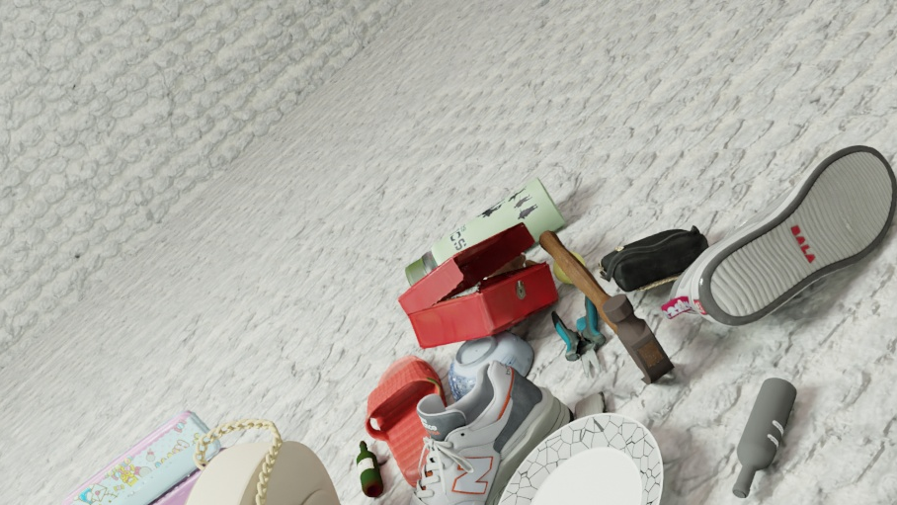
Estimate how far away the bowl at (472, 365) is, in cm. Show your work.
Opposite edges: (447, 378), (532, 347)
Real size across the line of sight ~ 10.6 cm
Size in the image = sqrt((532 - 447)**2 + (378 - 347)**2) = 90 px
Focal length ~ 910 px
Distance = focal length * real size / size in the image = 910 * 10.6 / 90 = 107.2 cm
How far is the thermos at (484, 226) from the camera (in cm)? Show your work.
Opposite edges: (408, 283), (550, 196)
Real size across the line of sight ~ 23.3 cm
Size in the image = sqrt((550 - 408)**2 + (283 - 196)**2) = 167 px
Distance = focal length * real size / size in the image = 910 * 23.3 / 167 = 127.0 cm
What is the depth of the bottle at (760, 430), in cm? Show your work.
Opposite edges: (784, 379), (738, 497)
Real size across the line of sight ~ 10.5 cm
Size in the image = sqrt((784 - 738)**2 + (497 - 379)**2) = 127 px
Distance = focal length * real size / size in the image = 910 * 10.5 / 127 = 75.2 cm
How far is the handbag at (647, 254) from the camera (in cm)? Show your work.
Opposite edges: (602, 277), (707, 240)
Real size across the line of sight ~ 12.3 cm
Size in the image = sqrt((707 - 602)**2 + (277 - 240)**2) = 111 px
Distance = focal length * real size / size in the image = 910 * 12.3 / 111 = 100.8 cm
